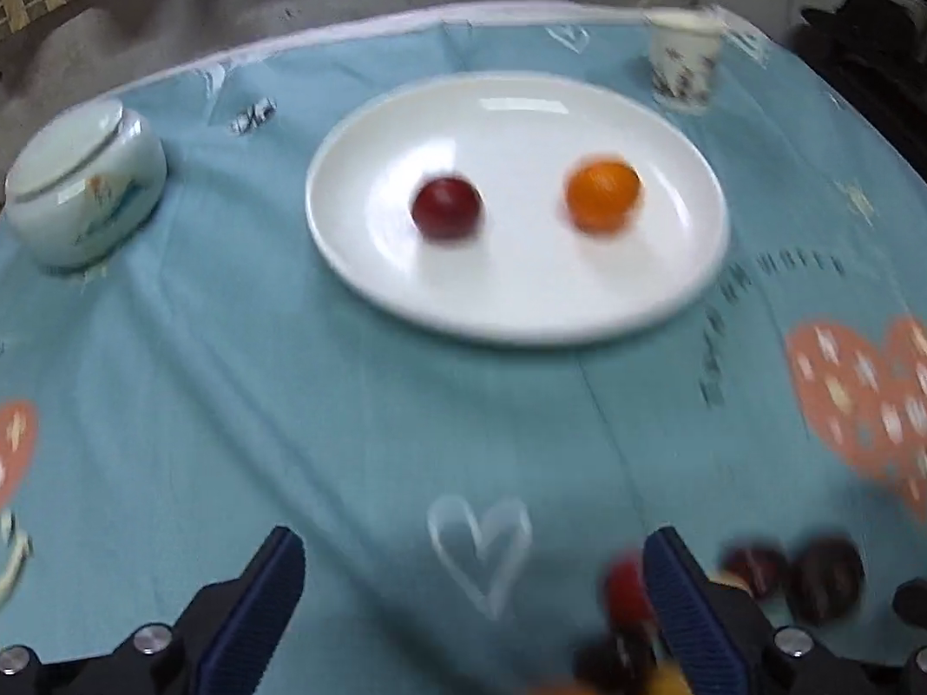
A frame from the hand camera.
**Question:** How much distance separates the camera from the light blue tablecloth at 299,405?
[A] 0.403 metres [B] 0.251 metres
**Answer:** B

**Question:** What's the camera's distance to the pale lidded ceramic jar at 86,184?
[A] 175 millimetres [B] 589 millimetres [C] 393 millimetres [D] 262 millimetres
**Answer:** D

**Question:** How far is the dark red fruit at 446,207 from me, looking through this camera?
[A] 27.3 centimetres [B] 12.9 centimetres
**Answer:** A

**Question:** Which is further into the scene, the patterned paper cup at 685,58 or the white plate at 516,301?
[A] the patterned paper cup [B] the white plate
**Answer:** A

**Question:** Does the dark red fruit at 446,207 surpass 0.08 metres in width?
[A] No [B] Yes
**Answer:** A

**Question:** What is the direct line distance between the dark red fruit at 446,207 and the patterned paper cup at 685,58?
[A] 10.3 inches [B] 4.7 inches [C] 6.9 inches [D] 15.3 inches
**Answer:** A

